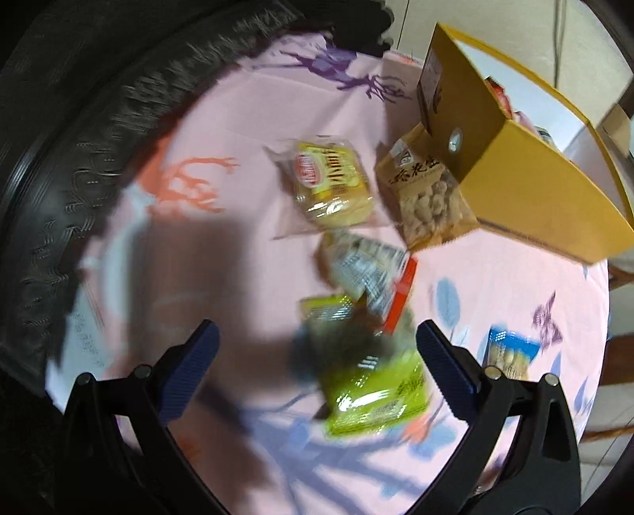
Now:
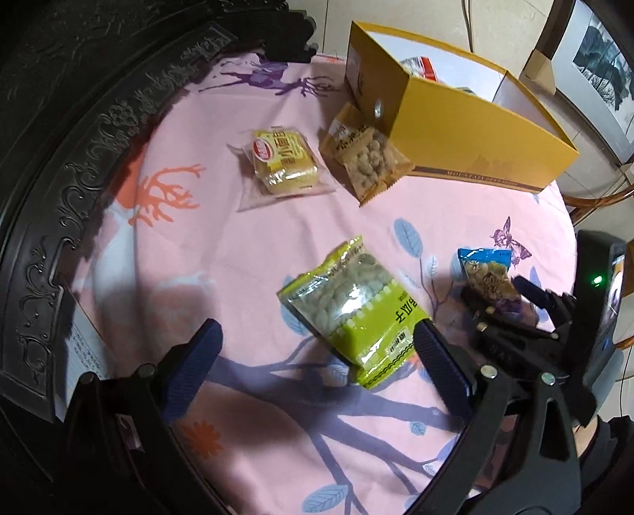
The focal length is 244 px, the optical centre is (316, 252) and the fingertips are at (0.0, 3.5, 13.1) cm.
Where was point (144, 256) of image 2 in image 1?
[153, 259]
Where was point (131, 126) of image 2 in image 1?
[162, 103]
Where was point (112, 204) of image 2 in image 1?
[132, 184]
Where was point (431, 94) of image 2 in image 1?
[522, 145]
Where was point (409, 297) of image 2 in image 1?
[421, 373]
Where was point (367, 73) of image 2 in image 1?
[448, 91]
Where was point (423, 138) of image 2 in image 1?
[499, 191]
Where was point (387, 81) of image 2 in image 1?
[474, 113]
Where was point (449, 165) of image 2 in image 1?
[515, 225]
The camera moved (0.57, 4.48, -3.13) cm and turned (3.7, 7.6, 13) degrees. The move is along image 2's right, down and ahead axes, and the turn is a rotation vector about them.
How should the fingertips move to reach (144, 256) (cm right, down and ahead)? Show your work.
Same point in image 1: (153, 259)
Lens distortion: too large to triangulate
Depth ≈ 17.4 cm
Right of the camera ≈ -15.0 cm
Down from the camera ≈ 0.4 cm
From the fingertips = (right, down, depth) - fingertips = (-15.0, 0.4, 17.4) - (0.0, 3.5, 13.1) = (-15.0, -3.1, 4.3) cm
Between the fingers? no
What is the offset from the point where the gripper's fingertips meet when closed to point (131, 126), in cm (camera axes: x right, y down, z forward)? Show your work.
Same point in image 1: (162, 103)
Lens distortion: too large to triangulate
Depth ≈ 17.8 cm
Right of the camera ≈ -19.8 cm
Down from the camera ≈ -13.6 cm
From the fingertips = (right, down, depth) - fingertips = (-19.8, -13.6, 17.8) - (0.0, 3.5, 13.1) = (-19.8, -17.1, 4.7) cm
Between the fingers? no
